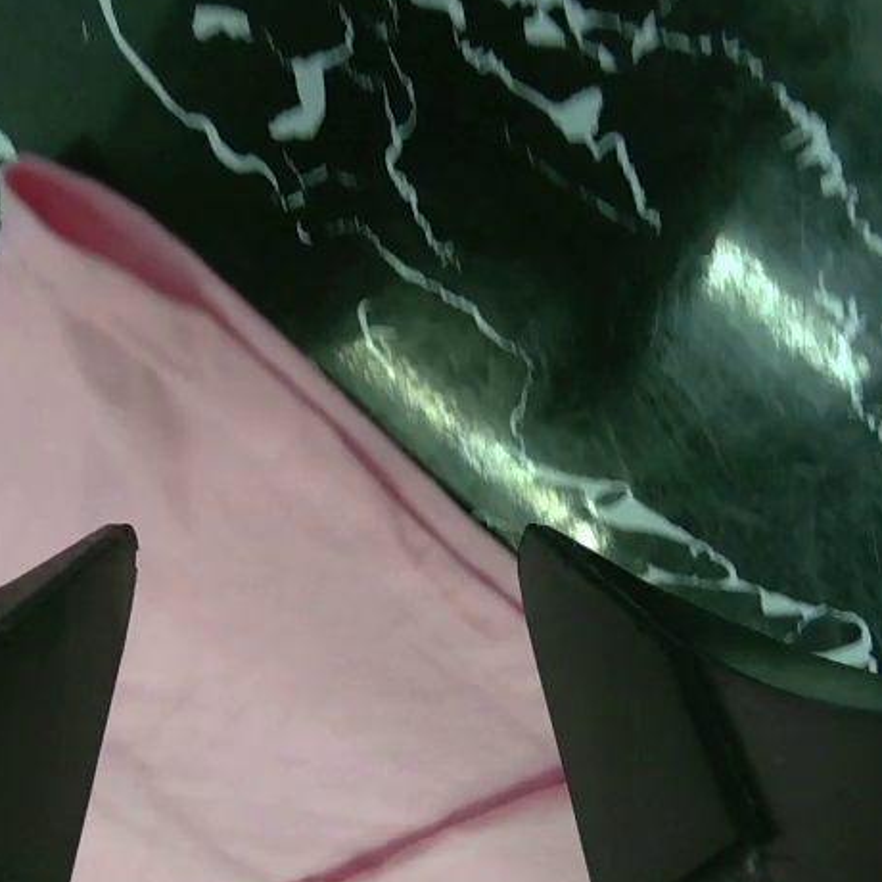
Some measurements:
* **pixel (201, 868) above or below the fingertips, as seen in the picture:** Below.
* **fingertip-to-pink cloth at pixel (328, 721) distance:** 4 in.
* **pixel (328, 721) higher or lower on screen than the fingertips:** Lower.
